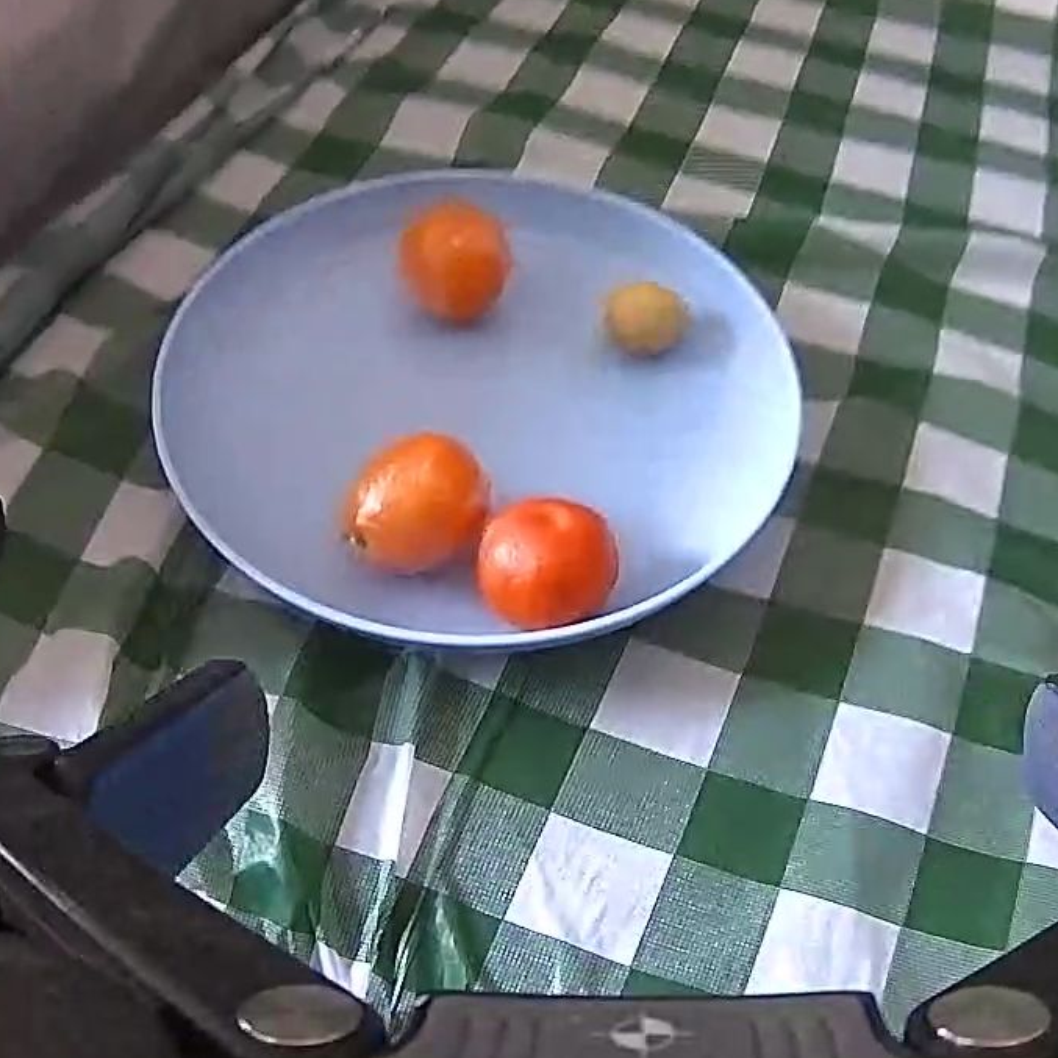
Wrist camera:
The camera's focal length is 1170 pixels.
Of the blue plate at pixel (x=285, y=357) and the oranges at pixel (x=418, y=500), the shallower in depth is the oranges.
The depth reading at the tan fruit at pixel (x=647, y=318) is fifteen inches.
